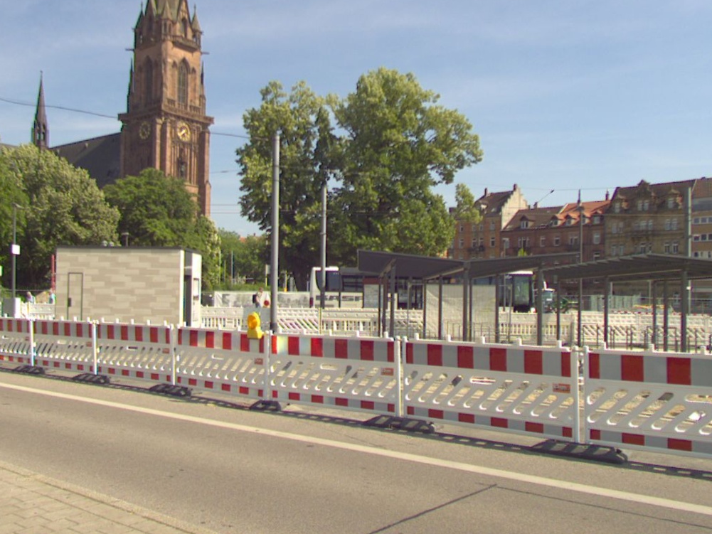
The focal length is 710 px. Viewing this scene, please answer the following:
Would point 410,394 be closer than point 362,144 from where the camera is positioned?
Yes

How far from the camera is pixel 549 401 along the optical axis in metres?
11.1

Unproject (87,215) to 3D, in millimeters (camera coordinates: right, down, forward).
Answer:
(-26970, -5005, 68799)

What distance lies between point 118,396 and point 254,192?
5108 centimetres

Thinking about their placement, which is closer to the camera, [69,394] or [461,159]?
[69,394]

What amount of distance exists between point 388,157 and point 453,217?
7.42 meters

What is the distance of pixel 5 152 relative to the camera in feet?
223

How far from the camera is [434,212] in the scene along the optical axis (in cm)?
6050

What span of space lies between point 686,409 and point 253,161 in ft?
164

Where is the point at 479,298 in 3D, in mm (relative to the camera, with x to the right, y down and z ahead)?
(4117, 1030, 24627)

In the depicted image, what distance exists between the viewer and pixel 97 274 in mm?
19616

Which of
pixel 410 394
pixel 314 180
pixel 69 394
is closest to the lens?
pixel 69 394

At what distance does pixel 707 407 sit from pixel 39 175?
6785 centimetres

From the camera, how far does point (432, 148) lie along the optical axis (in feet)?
188

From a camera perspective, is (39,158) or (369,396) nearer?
(369,396)

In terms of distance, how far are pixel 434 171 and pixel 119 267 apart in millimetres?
43395

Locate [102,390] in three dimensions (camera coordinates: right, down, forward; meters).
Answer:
(-4.16, 1.98, 11.26)

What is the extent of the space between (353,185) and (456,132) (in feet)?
38.2

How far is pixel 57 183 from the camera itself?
67800mm

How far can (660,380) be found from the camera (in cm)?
709

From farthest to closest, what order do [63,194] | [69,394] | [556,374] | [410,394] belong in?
[63,194], [410,394], [69,394], [556,374]

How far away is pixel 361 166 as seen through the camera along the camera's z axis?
2276 inches

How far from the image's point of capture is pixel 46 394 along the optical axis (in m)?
10.5
